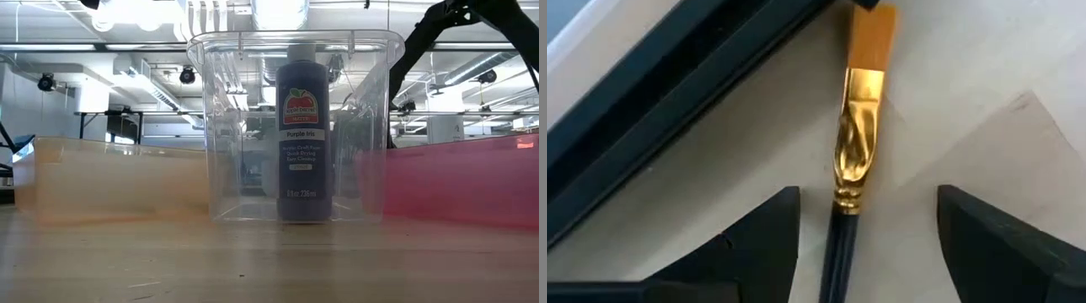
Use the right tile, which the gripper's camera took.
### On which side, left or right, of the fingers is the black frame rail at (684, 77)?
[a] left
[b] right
[a]

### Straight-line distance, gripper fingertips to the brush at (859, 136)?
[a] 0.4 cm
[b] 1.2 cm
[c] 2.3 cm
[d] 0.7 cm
[c]

